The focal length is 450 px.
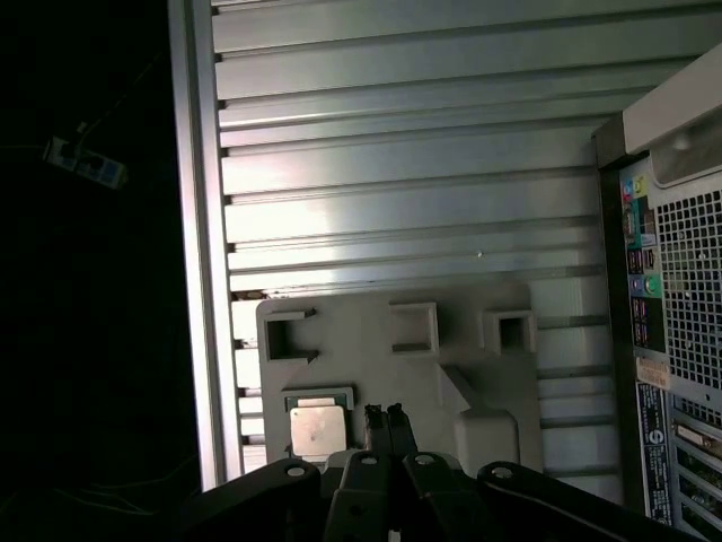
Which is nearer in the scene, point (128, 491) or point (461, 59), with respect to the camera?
point (461, 59)

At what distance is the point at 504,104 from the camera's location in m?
0.354

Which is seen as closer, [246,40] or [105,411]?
[246,40]

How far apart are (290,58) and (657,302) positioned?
0.332 metres

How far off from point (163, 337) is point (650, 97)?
4.002 ft

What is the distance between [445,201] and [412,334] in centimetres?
10.9

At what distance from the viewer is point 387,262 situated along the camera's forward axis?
0.362 m

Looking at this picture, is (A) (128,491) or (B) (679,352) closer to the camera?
(B) (679,352)

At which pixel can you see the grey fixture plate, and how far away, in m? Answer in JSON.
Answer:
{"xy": [372, 361], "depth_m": 0.355}

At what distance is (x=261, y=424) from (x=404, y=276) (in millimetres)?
169

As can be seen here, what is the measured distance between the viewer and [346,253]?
364 mm

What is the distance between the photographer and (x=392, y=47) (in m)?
0.360

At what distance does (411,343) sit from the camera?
1.155 ft

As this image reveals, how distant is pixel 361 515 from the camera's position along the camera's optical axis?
0.086 metres

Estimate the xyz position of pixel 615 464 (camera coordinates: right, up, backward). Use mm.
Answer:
(202, -146, -348)

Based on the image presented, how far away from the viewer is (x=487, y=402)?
0.351 m

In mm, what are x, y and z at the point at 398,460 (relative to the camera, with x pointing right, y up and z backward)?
(11, -50, -123)

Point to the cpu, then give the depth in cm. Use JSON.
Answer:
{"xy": [316, 428], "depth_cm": 34.4}

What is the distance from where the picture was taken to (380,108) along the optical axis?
0.361 metres
